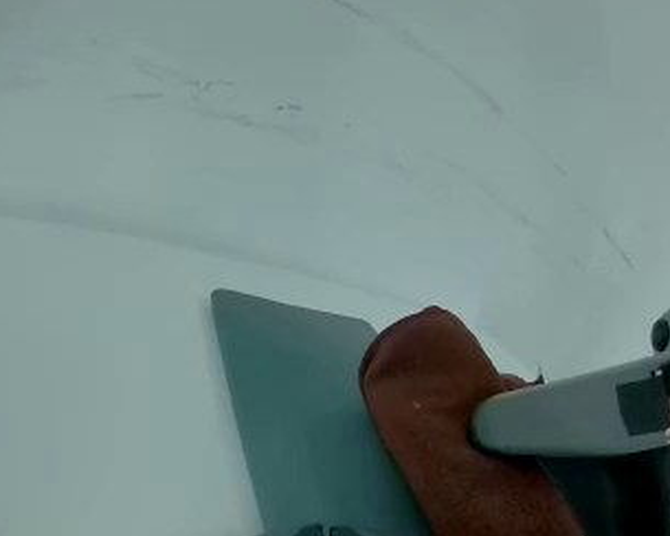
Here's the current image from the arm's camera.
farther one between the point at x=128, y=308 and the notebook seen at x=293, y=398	the point at x=128, y=308
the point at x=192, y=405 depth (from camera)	15.9 cm
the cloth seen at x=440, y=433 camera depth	12.7 cm
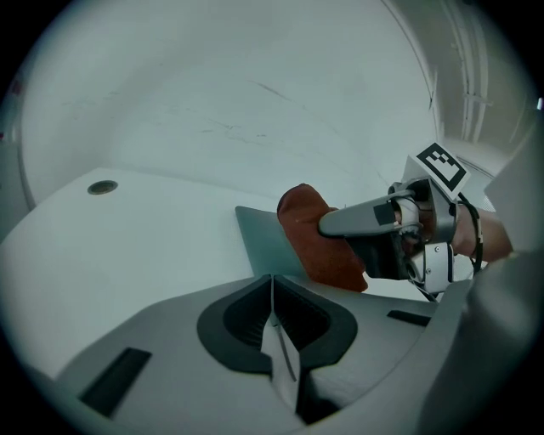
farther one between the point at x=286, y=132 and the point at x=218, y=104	the point at x=286, y=132
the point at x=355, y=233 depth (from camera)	11.6 cm
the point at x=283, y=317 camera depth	9.0 cm
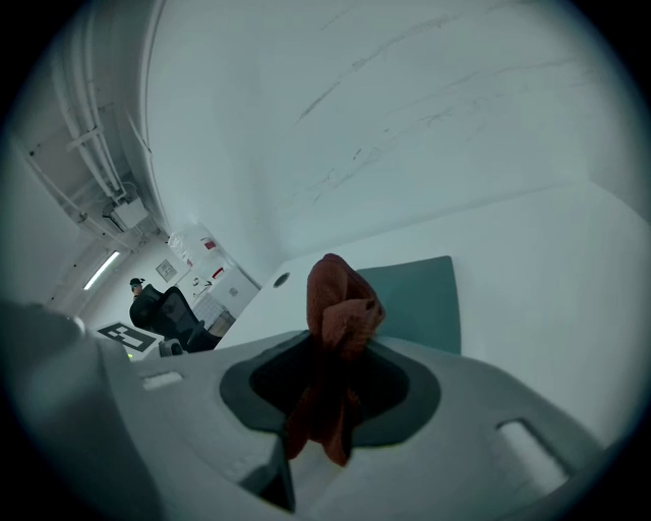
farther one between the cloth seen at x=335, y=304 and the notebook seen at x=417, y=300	the notebook
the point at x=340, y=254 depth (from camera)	39.0 cm
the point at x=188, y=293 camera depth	288.5 cm
